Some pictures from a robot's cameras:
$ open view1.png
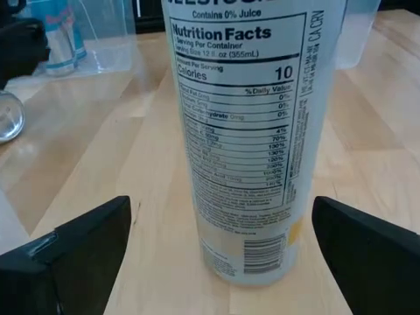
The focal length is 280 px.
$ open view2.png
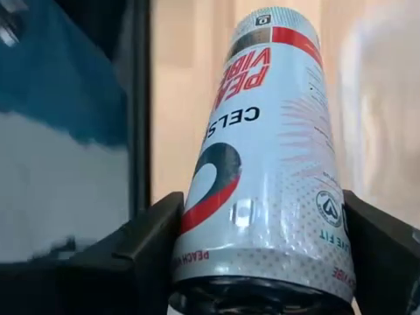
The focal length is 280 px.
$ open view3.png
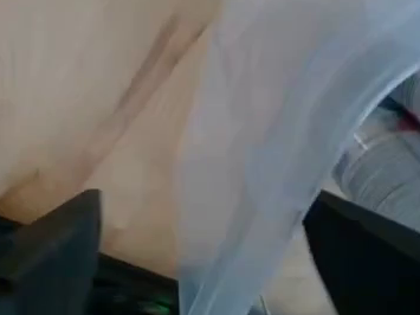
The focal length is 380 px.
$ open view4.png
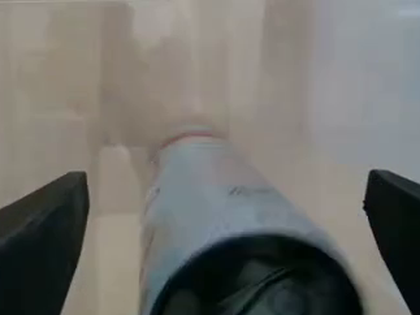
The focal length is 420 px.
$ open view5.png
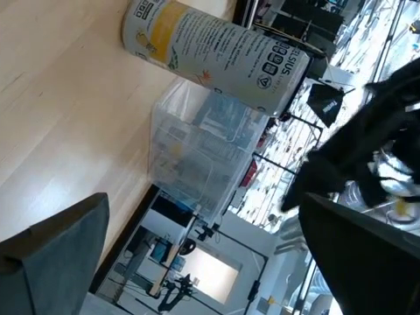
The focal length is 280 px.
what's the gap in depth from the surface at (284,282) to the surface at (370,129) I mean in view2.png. 22.6 cm
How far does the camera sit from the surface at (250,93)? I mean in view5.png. 22.6 cm
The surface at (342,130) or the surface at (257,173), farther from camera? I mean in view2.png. the surface at (342,130)
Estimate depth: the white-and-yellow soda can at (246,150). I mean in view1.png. 10.0 cm
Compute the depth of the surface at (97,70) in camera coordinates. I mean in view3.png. 21.6 cm
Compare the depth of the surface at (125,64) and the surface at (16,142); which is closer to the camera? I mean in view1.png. the surface at (16,142)
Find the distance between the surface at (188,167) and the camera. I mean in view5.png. 44.4 cm
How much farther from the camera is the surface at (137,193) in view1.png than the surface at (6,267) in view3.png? 16.0 cm
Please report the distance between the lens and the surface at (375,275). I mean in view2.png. 7.2 cm
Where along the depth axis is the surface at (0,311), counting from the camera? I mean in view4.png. 6.9 cm
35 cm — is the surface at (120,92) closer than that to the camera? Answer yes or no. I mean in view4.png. yes
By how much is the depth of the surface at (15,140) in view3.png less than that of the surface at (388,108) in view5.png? 16.2 cm
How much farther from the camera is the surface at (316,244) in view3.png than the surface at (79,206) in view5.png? 2.6 cm
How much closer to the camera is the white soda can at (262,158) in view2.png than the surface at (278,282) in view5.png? 397.2 cm
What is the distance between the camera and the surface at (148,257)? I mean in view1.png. 17.5 cm
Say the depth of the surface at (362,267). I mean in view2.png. 7.8 cm
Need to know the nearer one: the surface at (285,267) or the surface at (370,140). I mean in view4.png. the surface at (285,267)
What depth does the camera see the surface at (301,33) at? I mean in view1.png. 7.9 cm
